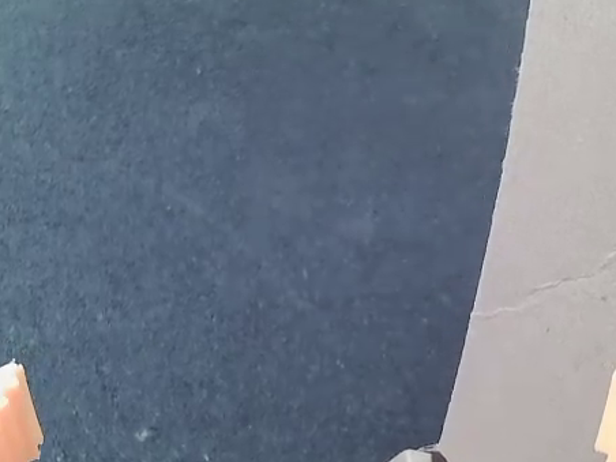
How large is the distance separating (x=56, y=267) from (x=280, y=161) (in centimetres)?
9.9

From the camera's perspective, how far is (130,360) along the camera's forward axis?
26.2cm

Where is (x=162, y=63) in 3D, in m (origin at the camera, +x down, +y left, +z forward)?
(-0.075, 0.065, 0.322)

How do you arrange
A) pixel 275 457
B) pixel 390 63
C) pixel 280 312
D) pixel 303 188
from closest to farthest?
pixel 275 457 < pixel 280 312 < pixel 303 188 < pixel 390 63

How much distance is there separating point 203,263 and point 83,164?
0.068m

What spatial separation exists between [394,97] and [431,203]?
0.177 ft

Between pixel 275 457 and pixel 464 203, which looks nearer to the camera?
pixel 275 457

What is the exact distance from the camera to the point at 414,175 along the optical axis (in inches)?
12.03

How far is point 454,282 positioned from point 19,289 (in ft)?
0.551

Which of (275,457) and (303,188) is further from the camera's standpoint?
(303,188)

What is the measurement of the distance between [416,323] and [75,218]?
13.8cm

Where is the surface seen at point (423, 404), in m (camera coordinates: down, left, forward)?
(0.062, -0.041, 0.263)

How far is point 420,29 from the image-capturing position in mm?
343

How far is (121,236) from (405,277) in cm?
11.0

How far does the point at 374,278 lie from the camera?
283mm

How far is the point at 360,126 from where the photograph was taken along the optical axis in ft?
1.031

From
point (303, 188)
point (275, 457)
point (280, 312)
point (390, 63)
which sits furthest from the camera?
point (390, 63)

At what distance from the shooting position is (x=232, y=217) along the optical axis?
290 millimetres

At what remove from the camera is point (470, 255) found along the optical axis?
0.291 m

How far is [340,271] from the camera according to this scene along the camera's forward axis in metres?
0.284

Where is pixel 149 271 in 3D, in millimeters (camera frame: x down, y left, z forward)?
(15, 60, 277)

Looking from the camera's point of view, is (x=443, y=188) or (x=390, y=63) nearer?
(x=443, y=188)

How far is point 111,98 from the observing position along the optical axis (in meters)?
0.312
